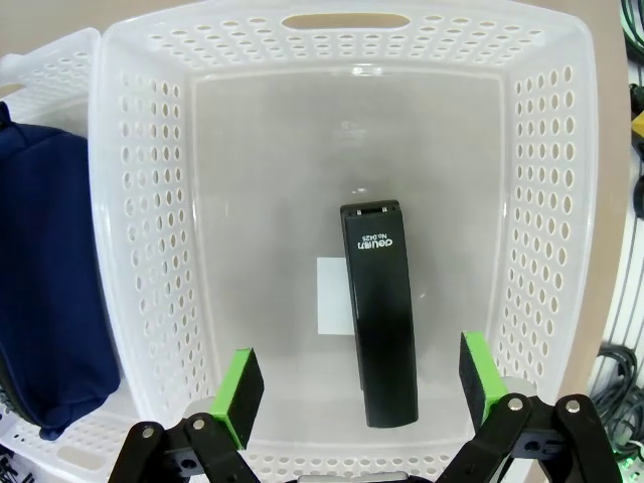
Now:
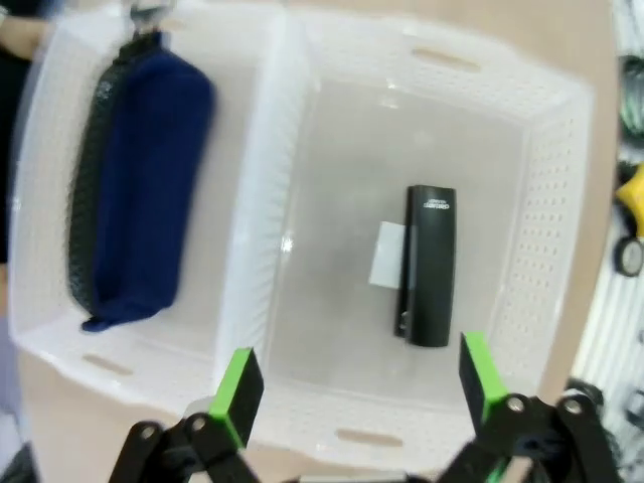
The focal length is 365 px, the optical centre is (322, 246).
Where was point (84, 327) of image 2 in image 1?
[41, 435]
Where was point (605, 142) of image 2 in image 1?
[615, 79]
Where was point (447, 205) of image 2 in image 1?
[389, 240]
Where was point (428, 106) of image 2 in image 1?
[349, 82]
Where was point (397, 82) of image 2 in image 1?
[295, 60]
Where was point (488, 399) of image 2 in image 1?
on the gripper
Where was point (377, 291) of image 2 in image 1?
[332, 339]
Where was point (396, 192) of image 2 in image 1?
[331, 212]
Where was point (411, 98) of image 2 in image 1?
[322, 77]
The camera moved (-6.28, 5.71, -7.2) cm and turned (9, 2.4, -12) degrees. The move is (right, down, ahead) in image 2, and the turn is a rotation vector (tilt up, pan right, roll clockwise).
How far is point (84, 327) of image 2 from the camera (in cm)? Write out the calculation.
Match in image 1: (41, 435)
Lens distortion: too large to triangulate
Estimated depth ≈ 22.4 cm
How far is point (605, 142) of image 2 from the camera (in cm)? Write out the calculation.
Match in image 1: (615, 79)
Lens distortion: too large to triangulate
Estimated depth ≈ 26.2 cm
